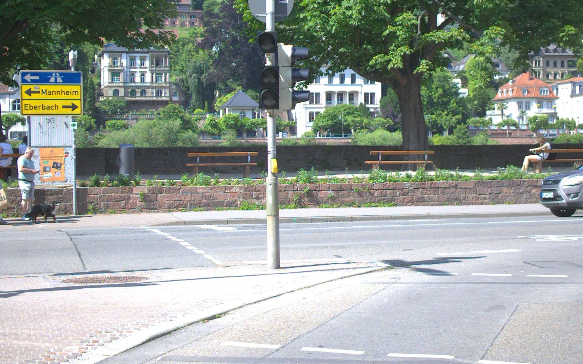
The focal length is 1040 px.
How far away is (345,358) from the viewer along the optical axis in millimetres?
8273

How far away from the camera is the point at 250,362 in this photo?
8006mm

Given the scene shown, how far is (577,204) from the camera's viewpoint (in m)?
24.2

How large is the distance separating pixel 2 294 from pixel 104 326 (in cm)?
257

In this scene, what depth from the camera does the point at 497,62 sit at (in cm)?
3283

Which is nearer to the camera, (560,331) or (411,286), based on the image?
(560,331)

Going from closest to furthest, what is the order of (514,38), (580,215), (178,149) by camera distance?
1. (580,215)
2. (514,38)
3. (178,149)

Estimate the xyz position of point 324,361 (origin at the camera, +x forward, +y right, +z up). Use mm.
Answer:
(8086, 270, -1414)

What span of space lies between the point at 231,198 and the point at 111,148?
28.9 ft

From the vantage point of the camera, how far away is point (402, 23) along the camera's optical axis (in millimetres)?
32776

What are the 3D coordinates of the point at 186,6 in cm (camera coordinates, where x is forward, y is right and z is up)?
(2962, -294, 487)

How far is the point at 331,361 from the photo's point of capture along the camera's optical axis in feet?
26.4

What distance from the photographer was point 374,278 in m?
13.1

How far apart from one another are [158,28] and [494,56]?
10322 millimetres

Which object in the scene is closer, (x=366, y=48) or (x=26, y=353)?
(x=26, y=353)

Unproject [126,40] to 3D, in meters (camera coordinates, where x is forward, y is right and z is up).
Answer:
(28.78, -4.51, 3.80)

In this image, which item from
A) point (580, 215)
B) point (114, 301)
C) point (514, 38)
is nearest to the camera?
point (114, 301)

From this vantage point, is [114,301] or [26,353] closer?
[26,353]

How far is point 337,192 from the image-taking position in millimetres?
27693

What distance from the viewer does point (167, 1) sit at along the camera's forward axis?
96.0 feet

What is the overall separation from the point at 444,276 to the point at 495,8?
20.3 m

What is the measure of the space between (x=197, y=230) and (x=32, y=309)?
1138cm

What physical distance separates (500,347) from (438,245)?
889cm
